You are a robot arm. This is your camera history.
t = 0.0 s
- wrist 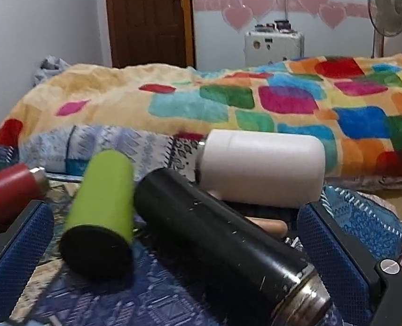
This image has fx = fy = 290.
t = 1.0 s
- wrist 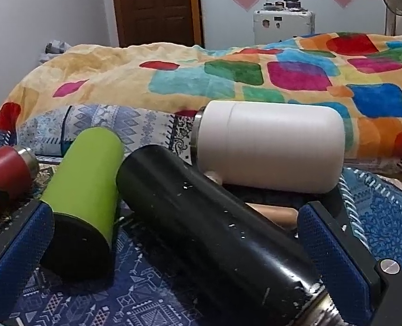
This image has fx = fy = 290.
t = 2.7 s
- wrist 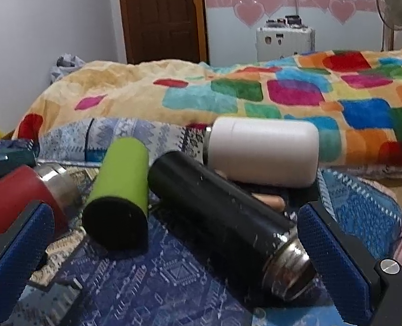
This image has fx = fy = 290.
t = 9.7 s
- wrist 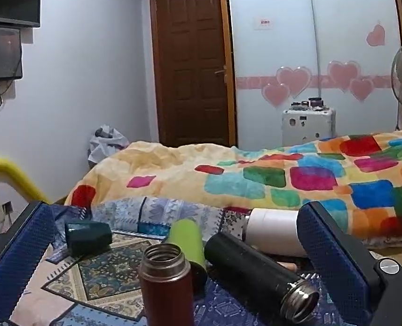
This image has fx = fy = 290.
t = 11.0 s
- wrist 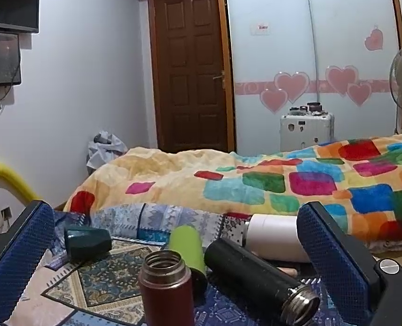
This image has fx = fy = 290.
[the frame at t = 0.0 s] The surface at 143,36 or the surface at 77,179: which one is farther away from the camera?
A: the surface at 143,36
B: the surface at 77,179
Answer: A
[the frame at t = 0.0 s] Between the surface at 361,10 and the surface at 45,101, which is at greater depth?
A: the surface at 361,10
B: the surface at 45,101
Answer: A
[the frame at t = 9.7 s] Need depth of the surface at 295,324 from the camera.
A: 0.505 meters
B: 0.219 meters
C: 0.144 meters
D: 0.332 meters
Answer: D
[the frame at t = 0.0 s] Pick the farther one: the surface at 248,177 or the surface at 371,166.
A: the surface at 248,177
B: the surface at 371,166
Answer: B
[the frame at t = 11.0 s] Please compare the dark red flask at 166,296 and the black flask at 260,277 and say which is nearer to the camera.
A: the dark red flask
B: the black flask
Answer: A
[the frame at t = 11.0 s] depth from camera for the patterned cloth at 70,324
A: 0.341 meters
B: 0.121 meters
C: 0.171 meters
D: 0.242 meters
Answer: A
